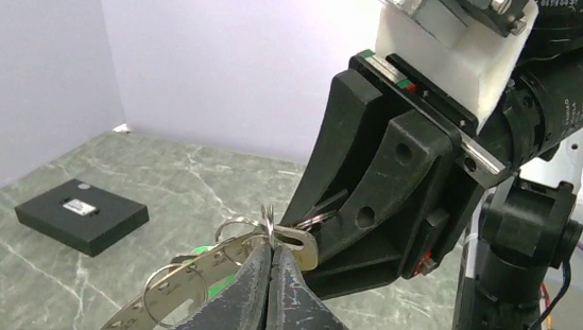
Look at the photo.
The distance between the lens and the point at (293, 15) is 75.7 centimeters.
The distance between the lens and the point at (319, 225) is 19.9 centimeters.
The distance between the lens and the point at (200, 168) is 79.2 centimeters.
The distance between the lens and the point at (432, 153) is 16.0 centimeters.
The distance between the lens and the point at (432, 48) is 17.4 centimeters.
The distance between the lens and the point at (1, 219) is 65.3 centimeters.
